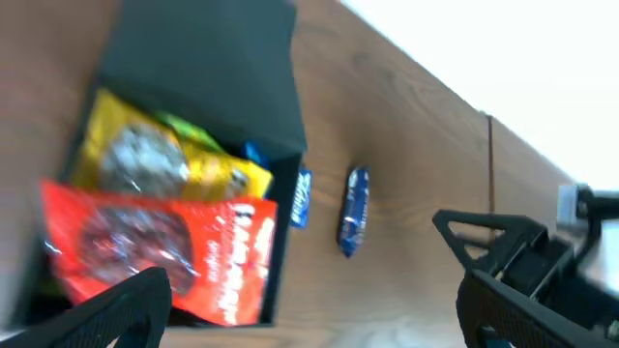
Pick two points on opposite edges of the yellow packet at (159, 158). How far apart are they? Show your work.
Physical span: about 15.9 cm
Edge pixels: (86, 136), (265, 192)
Apparent span = sqrt((265 - 86)^2 + (192 - 136)^2) = 188 px
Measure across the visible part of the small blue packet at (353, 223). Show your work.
Physical span: about 13.6 cm
Edge pixels: (348, 256), (362, 167)
Apparent span = sqrt((362 - 348)^2 + (256 - 167)^2) = 90 px
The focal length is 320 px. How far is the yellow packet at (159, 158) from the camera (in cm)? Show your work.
Depth = focal length * physical span / apparent span = 320 * 15.9 / 188 = 27.1 cm
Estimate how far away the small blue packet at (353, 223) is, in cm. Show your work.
Depth = focal length * physical span / apparent span = 320 * 13.6 / 90 = 48.4 cm
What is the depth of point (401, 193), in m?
0.591
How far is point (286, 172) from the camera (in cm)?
35.7
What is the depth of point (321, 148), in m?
0.471
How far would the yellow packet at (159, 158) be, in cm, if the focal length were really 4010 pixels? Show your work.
Depth = focal length * physical span / apparent span = 4010 * 15.9 / 188 = 339.1 cm
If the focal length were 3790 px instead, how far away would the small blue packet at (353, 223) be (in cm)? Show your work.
Depth = focal length * physical span / apparent span = 3790 * 13.6 / 90 = 572.7 cm
